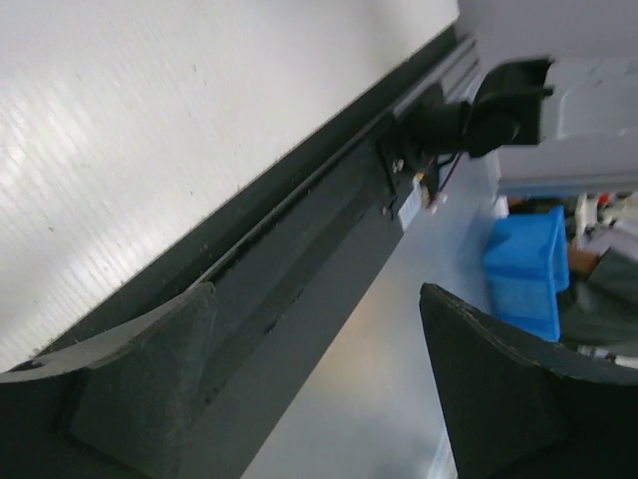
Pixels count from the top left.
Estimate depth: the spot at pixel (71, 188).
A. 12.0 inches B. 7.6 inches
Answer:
B
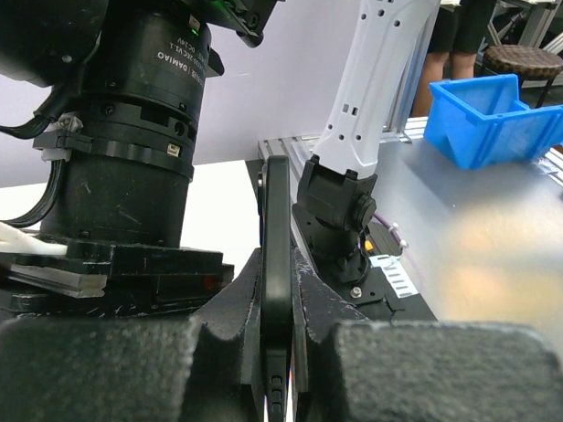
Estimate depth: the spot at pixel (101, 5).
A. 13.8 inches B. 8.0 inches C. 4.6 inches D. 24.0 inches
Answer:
C
